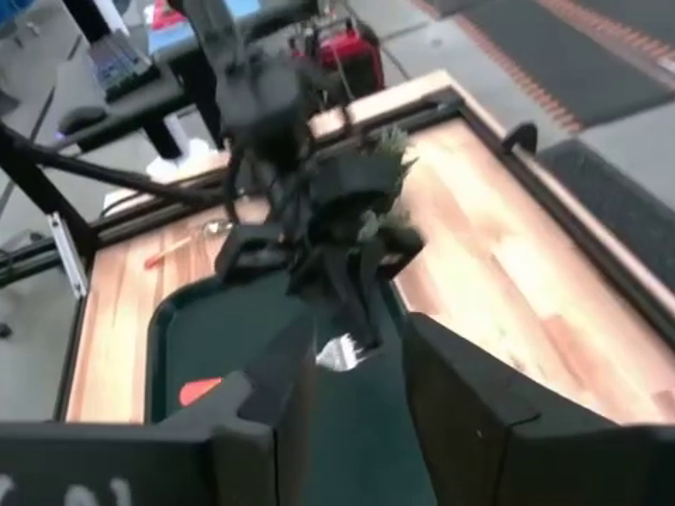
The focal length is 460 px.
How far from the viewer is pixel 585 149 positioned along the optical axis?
111.3 centimetres

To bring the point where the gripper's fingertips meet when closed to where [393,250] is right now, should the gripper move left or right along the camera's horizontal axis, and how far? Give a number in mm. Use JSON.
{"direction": "right", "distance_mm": 45}

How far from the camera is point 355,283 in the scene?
1.186ft

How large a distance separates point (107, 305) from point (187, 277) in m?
0.14

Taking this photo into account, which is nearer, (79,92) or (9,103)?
(79,92)

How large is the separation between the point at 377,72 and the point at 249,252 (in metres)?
2.32

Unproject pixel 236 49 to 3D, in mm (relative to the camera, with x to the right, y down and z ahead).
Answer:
(-99, -199, 442)

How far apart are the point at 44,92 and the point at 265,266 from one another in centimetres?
406.4

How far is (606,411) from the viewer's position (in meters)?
0.47

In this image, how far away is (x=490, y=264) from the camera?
616 millimetres

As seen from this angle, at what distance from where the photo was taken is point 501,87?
238.9cm

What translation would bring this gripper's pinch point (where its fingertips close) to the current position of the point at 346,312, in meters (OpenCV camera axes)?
(0.002, 0.027, 0.237)

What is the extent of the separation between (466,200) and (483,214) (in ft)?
0.13

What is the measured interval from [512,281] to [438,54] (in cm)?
254.4

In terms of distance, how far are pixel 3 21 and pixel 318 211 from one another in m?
5.36

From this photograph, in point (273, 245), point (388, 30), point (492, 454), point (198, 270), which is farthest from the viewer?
point (388, 30)

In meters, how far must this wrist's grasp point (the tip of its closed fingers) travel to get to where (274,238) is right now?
0.24

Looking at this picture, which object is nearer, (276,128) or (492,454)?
(492,454)

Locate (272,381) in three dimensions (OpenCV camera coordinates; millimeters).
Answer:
(-10, 20, 70)

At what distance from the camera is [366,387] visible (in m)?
0.54

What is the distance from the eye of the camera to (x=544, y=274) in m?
0.59

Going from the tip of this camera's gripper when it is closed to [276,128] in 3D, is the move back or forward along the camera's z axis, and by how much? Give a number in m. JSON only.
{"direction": "forward", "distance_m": 0.234}

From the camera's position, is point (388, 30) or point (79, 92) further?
point (388, 30)

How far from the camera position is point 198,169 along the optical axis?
962mm

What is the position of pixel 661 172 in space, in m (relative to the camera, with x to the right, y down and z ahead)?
(1.207, -0.302, 1.755)

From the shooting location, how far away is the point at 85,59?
59.65 inches

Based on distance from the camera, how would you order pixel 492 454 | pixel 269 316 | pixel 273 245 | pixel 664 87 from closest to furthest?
pixel 492 454 < pixel 273 245 < pixel 269 316 < pixel 664 87
